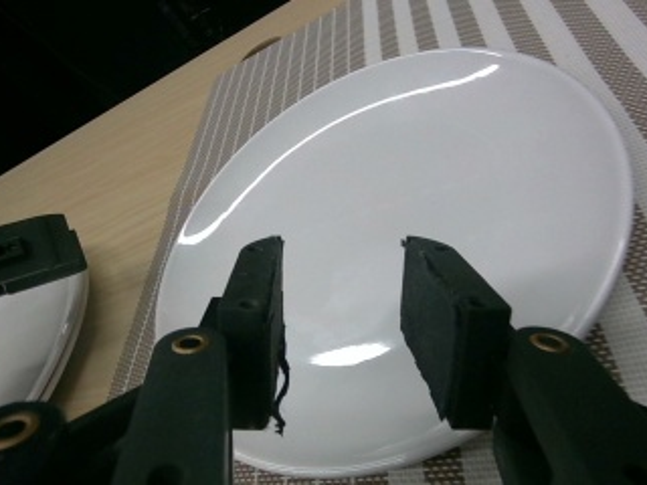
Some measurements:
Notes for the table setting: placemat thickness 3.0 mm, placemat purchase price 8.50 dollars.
Input: Could you estimate how far the surface at (377, 75) is from the camera? Use a full sentence.
Output: Seen from the camera, the surface at (377, 75) lies at a depth of 0.231 metres.
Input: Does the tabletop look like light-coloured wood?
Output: Yes, it looks like light wood.
Input: Report the depth difference of the surface at (31, 33) with respect to the plate at (423, 152). Use a full sentence.
Output: How much farther the surface at (31, 33) is than the plate at (423, 152) from the camera: 1.210 metres.
Input: checking depth order, the surface at (106, 172) or the surface at (102, 380) nearer the camera? Use a full sentence.
Output: Measured from the camera, the closer of the surface at (106, 172) and the surface at (102, 380) is the surface at (102, 380).
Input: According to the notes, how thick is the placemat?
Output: The placemat is 3.0 mm thick.
Input: The surface at (352, 304) or the surface at (261, 445), farther from camera? Use a full sentence.
Output: Between the surface at (352, 304) and the surface at (261, 445), the object deeper in the scene is the surface at (352, 304).
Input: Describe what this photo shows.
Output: A black two-fingered gripper is held open over a shiny white plate. The plate rests on a striped grey-brown and white woven mat on a light wooden table. At the left edge, part of another white object with a curved rim is visible, with a black object over it.
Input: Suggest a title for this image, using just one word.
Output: Tableware
